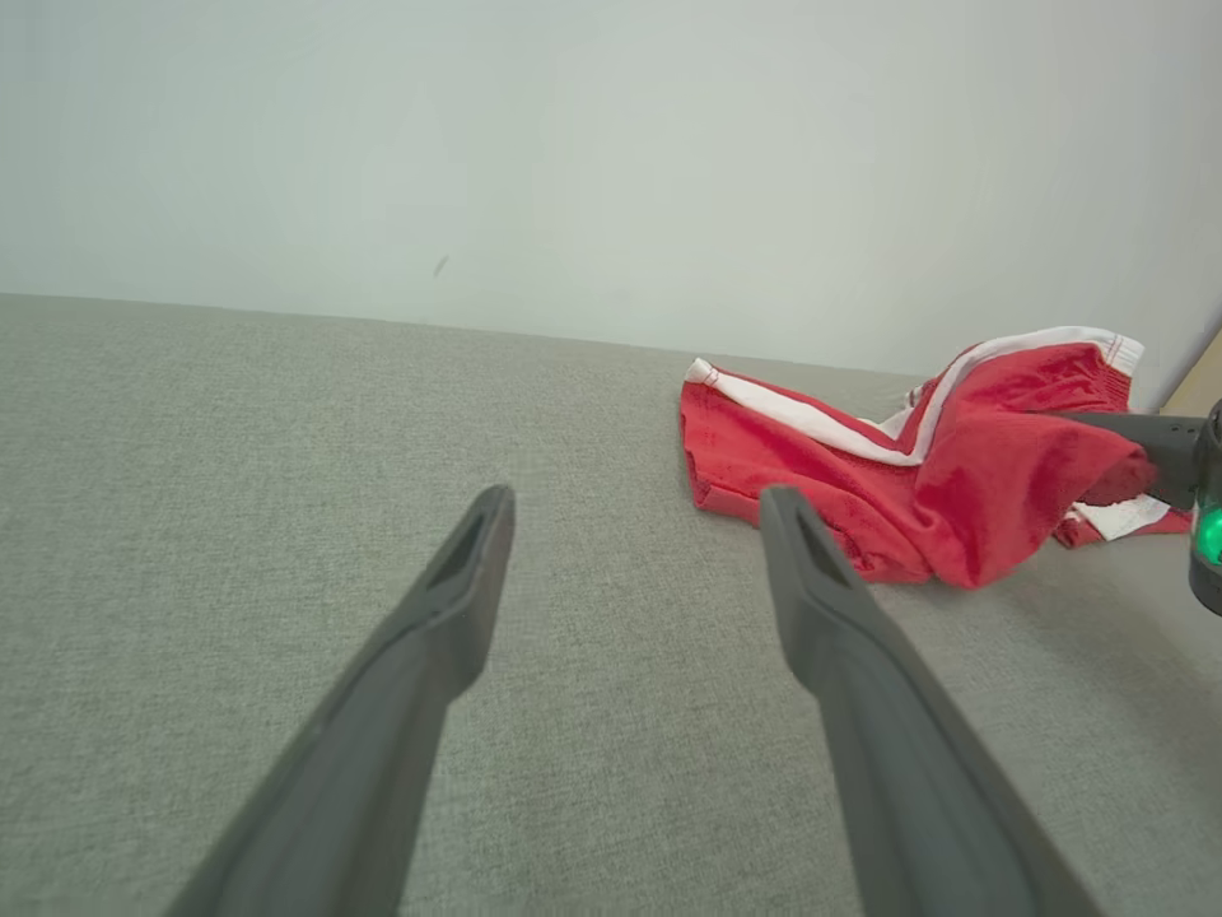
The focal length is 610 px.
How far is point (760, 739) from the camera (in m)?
0.221
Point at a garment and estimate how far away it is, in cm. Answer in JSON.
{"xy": [943, 488], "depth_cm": 30.9}
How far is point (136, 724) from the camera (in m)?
0.168
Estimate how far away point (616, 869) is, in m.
0.176
